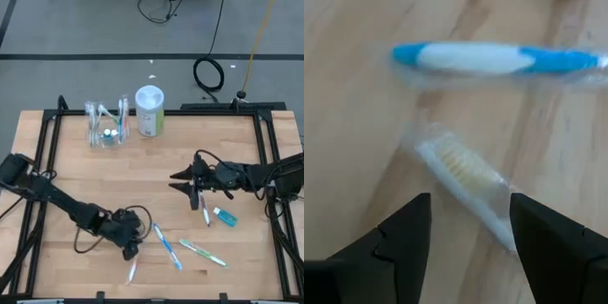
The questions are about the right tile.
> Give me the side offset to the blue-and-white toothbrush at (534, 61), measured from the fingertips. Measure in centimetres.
About 3.4 cm right, I think.
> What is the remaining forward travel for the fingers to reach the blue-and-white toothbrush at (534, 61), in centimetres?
Something like 4.3 cm.
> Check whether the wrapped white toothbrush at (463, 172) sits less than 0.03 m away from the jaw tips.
yep
